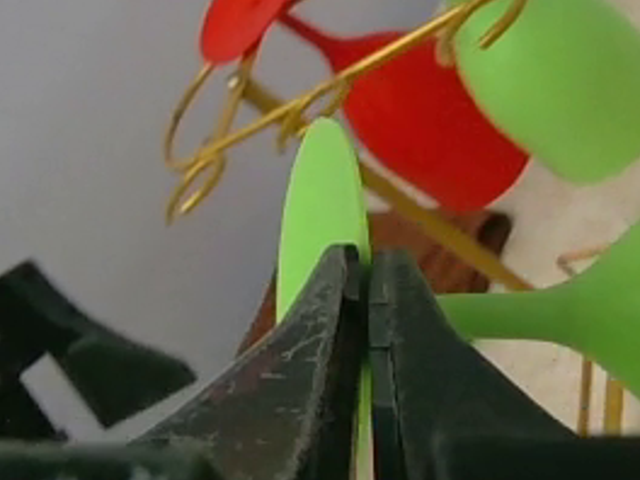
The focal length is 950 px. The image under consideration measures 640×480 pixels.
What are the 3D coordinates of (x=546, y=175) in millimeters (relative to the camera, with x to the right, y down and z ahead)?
(179, -51, 738)

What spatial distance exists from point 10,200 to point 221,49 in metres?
0.506

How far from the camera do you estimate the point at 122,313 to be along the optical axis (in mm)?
948

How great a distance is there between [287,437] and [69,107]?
86.0 centimetres

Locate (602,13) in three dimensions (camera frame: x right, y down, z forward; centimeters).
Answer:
(12.8, -10.3, 41.5)

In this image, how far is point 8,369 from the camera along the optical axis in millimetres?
507

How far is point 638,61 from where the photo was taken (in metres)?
0.418

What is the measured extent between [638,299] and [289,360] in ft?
0.363

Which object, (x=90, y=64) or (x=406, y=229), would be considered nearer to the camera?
(x=406, y=229)

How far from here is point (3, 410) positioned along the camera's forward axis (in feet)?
1.648

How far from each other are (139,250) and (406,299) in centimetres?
85.5

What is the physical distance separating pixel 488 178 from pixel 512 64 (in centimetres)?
9.8

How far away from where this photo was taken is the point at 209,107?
958 millimetres

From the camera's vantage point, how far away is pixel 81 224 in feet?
3.004

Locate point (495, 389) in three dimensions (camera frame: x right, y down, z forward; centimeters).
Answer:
(1.6, 1.3, 8.6)

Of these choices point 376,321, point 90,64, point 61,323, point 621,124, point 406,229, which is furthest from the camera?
point 90,64

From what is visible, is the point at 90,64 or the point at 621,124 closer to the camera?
the point at 621,124

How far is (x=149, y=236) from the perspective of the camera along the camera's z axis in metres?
0.949

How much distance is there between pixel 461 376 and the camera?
0.291 ft

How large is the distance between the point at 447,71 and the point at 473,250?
9.3cm

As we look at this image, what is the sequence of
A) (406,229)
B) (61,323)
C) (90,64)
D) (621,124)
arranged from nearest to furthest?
(621,124) → (61,323) → (406,229) → (90,64)

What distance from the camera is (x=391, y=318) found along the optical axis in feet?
0.346
